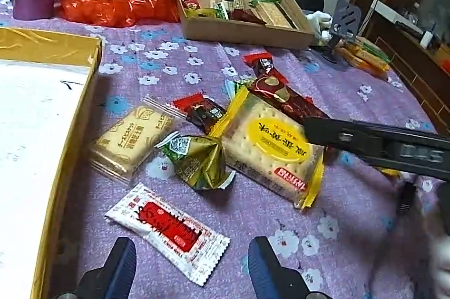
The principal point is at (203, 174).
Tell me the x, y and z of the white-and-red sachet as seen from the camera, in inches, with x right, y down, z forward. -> (-0.5, 1.5, 6.8)
